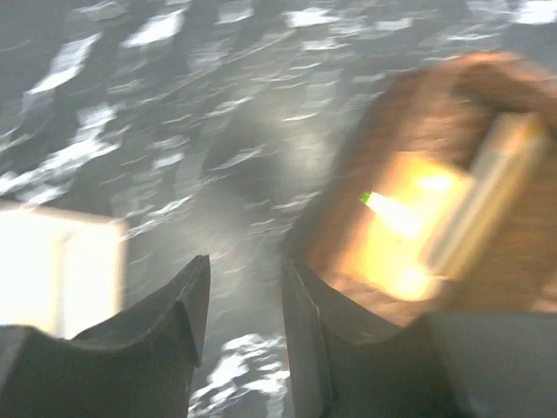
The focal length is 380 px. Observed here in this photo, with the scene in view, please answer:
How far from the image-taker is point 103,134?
0.841 ft

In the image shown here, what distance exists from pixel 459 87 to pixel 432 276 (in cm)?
12.3

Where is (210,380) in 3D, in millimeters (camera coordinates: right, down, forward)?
(-54, 136, 293)

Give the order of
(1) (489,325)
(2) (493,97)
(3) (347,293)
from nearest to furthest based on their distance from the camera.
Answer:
(1) (489,325), (2) (493,97), (3) (347,293)

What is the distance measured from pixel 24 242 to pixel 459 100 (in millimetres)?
321

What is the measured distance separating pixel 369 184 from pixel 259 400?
0.643ft

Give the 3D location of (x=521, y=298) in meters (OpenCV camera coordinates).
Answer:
(0.138, 0.051, 0.224)

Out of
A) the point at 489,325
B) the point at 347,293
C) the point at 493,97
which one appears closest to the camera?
the point at 489,325

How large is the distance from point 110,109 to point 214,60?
0.08 metres

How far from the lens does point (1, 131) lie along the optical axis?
10.02 inches

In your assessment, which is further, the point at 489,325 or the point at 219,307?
the point at 219,307

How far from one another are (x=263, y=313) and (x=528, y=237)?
0.593 ft

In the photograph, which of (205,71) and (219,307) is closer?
(205,71)

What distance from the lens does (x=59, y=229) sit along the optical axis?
0.26 meters

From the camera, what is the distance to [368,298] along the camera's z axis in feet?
0.92

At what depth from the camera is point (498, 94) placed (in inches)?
9.09

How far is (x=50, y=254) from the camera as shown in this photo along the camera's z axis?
0.857 ft

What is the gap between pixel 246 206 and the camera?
26.8cm

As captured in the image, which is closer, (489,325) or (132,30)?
(489,325)

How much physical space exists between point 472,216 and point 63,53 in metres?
0.29

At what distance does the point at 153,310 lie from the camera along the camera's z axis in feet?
0.27

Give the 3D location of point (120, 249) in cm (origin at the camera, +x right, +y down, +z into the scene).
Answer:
(-11.7, 3.0, 27.1)

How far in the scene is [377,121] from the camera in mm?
256
